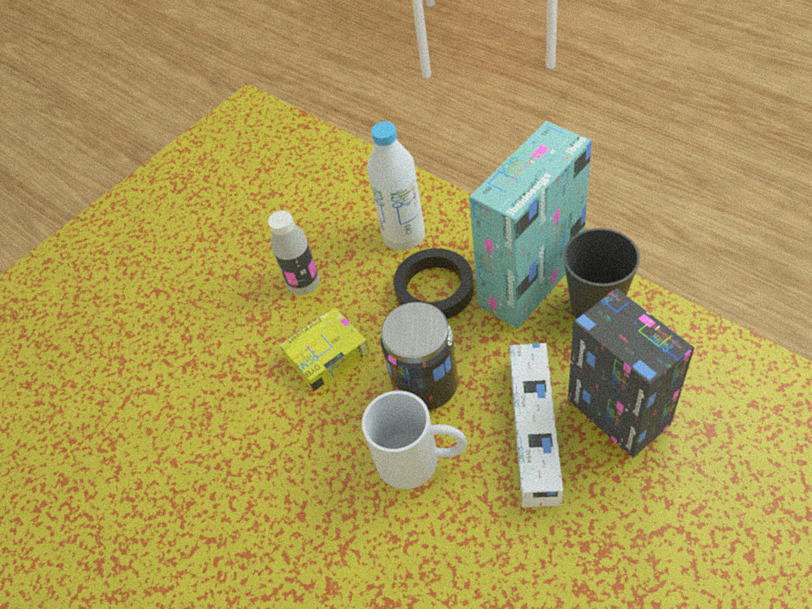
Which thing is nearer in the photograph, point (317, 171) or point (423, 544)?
point (423, 544)

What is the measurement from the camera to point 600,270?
0.997 meters

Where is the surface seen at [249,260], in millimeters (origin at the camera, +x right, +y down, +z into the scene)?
(-224, -64, 1132)

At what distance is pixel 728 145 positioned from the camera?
6.917ft

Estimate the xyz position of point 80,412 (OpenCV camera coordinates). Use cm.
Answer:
(-41.8, 13.9, 101.3)

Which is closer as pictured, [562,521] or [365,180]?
[562,521]

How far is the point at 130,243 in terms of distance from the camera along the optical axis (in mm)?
1183

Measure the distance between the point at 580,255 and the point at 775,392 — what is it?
10.73 inches

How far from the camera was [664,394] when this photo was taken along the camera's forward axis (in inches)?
31.63

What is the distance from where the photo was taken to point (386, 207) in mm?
1040

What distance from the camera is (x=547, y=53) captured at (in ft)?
7.721

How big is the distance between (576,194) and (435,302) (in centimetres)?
22.3

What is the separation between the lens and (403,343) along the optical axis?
2.841 ft

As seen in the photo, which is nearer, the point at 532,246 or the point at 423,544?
the point at 423,544

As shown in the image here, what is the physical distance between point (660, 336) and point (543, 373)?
0.168m

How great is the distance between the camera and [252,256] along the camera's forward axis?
1.135m

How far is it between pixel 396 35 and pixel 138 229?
163.8 centimetres
